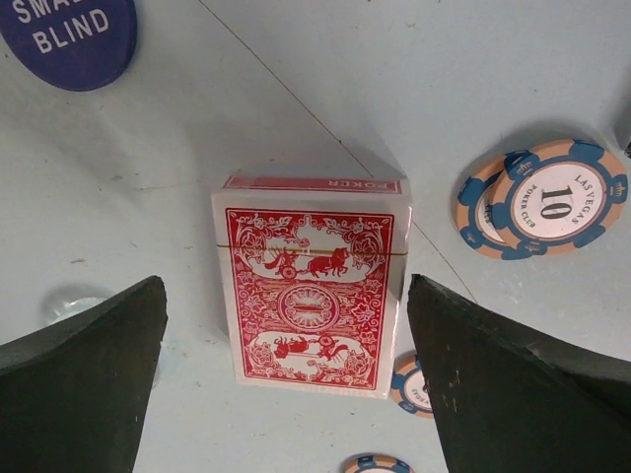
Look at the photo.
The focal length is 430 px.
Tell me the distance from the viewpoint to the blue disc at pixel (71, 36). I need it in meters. Seen from the camera, the blue disc at pixel (71, 36) lies at a depth of 0.136 m.
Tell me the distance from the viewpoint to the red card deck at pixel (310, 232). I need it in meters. Seen from the camera, the red card deck at pixel (310, 232) lies at a depth of 0.139 m.
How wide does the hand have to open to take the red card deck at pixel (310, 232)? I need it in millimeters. The real-world width of the red card deck at pixel (310, 232) is close to 63 mm.
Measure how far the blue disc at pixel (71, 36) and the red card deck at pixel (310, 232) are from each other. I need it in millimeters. The estimated distance from the red card deck at pixel (310, 232) to the blue disc at pixel (71, 36) is 100 mm.
